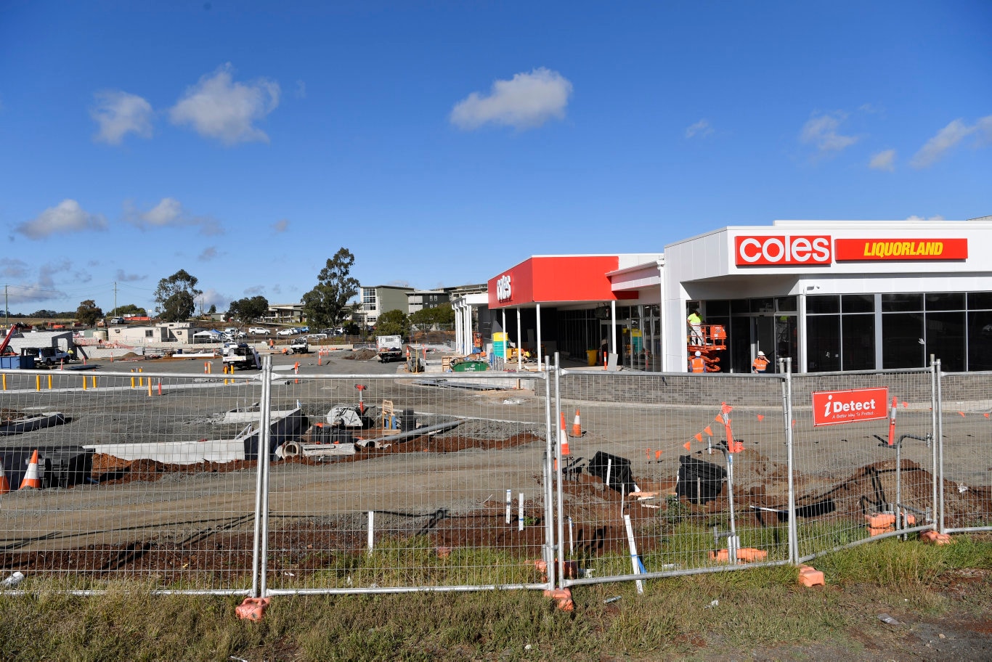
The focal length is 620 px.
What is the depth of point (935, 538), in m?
6.39
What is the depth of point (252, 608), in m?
4.84
